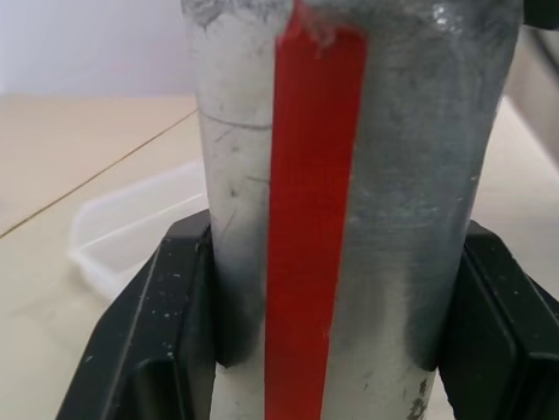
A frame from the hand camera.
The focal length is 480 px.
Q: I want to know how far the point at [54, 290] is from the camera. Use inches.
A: 9.2
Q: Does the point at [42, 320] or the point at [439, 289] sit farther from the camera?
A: point at [42, 320]
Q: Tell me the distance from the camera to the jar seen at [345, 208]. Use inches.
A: 2.3
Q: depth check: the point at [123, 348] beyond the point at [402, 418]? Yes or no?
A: no
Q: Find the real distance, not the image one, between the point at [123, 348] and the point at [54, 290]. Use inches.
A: 7.8
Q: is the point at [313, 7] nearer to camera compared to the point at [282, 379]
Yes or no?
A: yes
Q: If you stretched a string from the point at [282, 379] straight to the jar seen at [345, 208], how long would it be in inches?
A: 1.2
